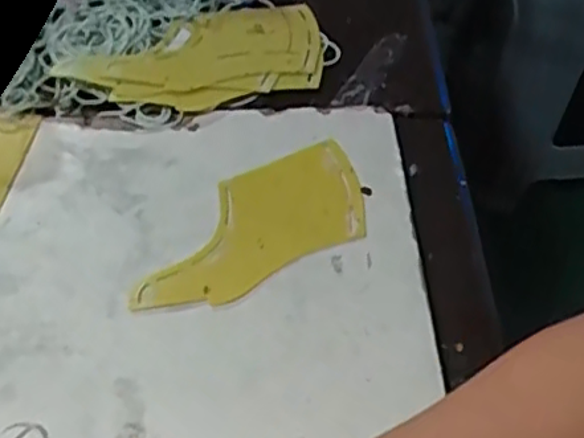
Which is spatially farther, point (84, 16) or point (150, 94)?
point (84, 16)

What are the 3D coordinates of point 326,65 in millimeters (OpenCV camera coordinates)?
(24, -108, 526)

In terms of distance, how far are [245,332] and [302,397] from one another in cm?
4.6

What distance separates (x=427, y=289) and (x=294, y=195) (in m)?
0.096

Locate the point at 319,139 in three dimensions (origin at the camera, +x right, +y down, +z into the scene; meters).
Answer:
(0.018, -0.050, 0.471)

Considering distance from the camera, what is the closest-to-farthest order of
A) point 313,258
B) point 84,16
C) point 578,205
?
point 313,258 < point 84,16 < point 578,205

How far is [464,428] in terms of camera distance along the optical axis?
28.1cm

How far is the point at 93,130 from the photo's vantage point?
481 millimetres

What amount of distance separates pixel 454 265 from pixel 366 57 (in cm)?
17.8

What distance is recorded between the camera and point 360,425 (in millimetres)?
364

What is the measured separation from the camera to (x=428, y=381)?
37.3cm

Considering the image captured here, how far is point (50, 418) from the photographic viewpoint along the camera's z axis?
1.203 feet

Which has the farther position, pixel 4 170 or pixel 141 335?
pixel 4 170

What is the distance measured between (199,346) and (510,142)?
3.377 ft

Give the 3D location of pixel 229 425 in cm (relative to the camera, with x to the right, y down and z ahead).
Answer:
(-3.0, 9.9, 36.4)

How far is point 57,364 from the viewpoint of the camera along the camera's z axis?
0.384m

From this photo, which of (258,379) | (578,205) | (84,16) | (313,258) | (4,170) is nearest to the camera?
(258,379)

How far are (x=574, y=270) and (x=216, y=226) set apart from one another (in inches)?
47.60

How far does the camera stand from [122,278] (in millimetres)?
415

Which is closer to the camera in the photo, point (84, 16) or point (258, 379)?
point (258, 379)

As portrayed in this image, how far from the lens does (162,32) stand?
52.8 centimetres

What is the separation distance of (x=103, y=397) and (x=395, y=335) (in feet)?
0.484

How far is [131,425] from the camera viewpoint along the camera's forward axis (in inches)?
14.36
